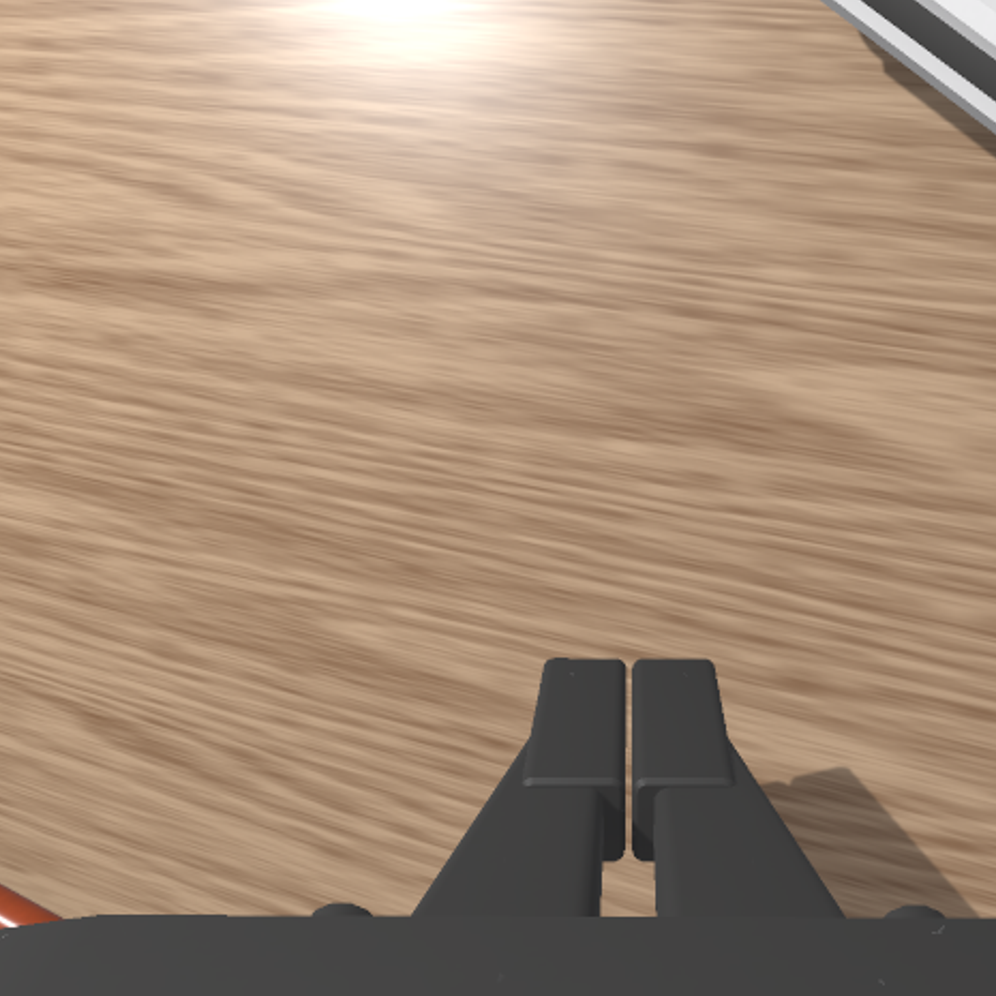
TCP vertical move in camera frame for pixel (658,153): Up.
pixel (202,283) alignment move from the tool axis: Left: 69 mm, up: 46 mm.
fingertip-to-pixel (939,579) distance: 44 mm.
